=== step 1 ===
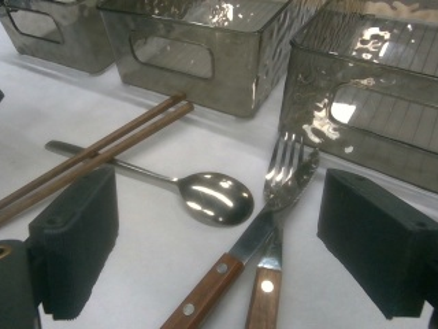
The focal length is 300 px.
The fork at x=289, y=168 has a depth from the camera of 22.1 centimeters.
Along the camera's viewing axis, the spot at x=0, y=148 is 24.5 centimeters out.
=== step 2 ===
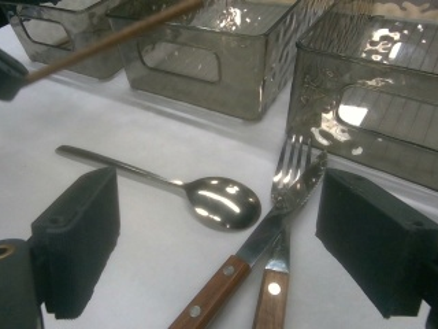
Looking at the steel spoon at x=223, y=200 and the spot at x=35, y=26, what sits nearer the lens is the steel spoon at x=223, y=200.
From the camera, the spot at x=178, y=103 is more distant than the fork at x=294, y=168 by 6.6 centimeters.
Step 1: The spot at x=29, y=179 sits 22.2 centimeters from the camera.
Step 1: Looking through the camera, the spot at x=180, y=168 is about 22.6 centimeters away.
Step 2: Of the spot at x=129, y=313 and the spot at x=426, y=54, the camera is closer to the spot at x=129, y=313.
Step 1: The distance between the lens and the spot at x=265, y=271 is 16.0 centimeters.
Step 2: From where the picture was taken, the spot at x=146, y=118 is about 27.6 centimeters away.
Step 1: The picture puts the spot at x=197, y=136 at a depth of 24.9 centimeters.
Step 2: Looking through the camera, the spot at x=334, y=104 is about 19.9 centimeters away.
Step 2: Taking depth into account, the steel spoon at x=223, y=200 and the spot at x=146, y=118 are 12.1 centimeters apart.
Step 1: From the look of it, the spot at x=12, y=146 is 24.7 centimeters from the camera.
